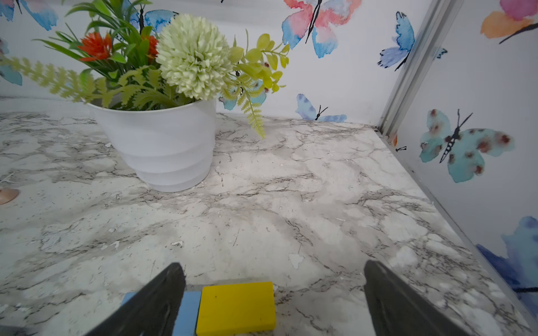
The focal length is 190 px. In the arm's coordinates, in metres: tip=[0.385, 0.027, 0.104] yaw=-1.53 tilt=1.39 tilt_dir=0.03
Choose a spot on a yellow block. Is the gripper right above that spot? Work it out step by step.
Yellow block: pixel (235, 308)
Where the gripper would land: (262, 327)
Gap right in the picture ≈ -0.022 m
Gap up in the picture ≈ 0.011 m
Picture right, in the arm's axes = (cos(yaw), sin(yaw)) = (cos(-1.53), sin(-1.53)) = (0.041, -0.999)
Picture up, in the arm's axes = (-sin(yaw), cos(yaw)) = (0.999, 0.041)
Move = gap right × picture right + gap up × picture up = -0.022 × (0.041, -0.999) + 0.011 × (0.999, 0.041) = (0.010, 0.022) m
Goal = tip + move = (0.385, 0.027) + (0.010, 0.022) = (0.395, 0.049) m
Distance to move = √(0.010² + 0.022²) = 0.024 m
Lined up (within 0.02 m)? 0.024 ≥ 0.02, so no
